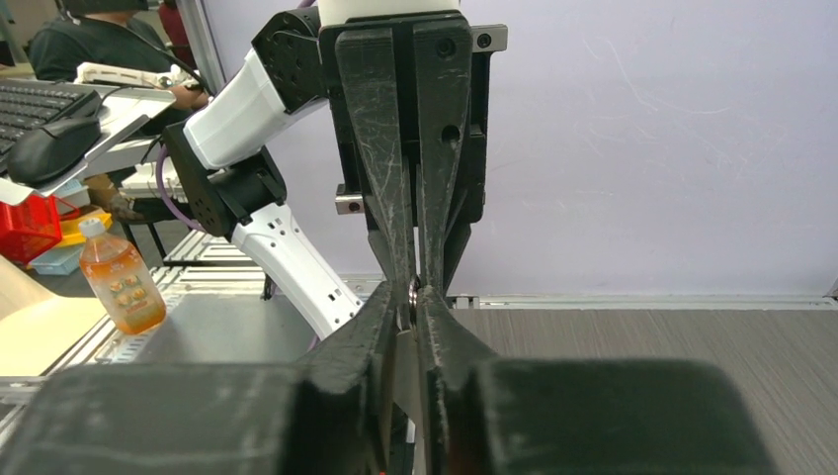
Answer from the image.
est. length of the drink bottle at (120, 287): 20.0 cm
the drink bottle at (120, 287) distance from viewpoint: 66.3 cm
